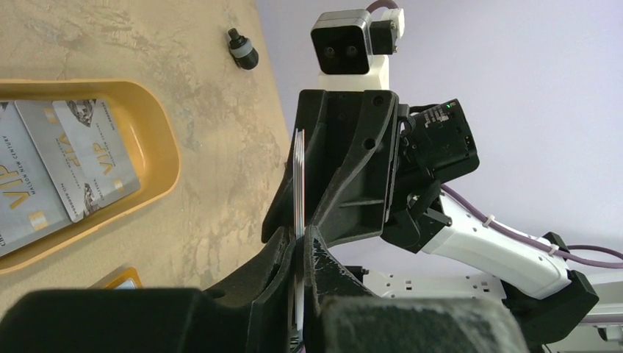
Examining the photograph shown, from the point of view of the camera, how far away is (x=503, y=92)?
63.7 centimetres

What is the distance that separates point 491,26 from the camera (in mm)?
608

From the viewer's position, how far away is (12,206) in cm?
18.7

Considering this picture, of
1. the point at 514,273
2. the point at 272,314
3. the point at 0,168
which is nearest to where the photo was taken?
the point at 272,314

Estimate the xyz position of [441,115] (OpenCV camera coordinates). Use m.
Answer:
(0.114, -0.058, 0.288)

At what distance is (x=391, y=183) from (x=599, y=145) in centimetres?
66.6

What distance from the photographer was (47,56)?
243 mm

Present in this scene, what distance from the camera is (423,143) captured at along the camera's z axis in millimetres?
294

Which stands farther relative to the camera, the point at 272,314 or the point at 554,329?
the point at 554,329

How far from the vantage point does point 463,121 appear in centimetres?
28.1

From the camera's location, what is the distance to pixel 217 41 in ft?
1.635

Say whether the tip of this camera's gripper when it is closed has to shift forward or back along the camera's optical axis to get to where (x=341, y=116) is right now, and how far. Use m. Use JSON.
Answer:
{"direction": "forward", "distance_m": 0.082}

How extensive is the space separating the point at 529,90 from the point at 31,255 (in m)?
0.777

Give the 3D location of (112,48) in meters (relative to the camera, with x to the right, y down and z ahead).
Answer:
(-0.197, -0.127, 0.302)

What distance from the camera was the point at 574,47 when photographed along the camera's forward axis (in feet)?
1.957

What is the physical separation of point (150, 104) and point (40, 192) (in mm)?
118

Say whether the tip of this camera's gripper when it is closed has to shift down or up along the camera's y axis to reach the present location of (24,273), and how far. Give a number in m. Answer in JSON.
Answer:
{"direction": "down", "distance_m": 0.037}

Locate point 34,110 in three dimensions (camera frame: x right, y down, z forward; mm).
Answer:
(-188, -46, 208)

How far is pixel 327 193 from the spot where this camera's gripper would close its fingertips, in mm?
43

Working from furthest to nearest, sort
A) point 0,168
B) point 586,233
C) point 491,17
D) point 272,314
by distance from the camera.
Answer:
1. point 586,233
2. point 491,17
3. point 0,168
4. point 272,314

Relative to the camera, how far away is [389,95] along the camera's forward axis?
0.216m

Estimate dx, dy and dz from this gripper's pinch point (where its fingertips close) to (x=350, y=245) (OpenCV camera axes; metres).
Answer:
(0.093, 0.142, 0.646)

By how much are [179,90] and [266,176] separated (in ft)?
0.773

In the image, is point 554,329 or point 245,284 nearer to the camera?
point 245,284

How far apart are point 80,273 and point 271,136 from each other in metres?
0.437

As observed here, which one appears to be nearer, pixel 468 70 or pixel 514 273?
pixel 514 273

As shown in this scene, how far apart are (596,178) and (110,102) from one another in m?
0.867
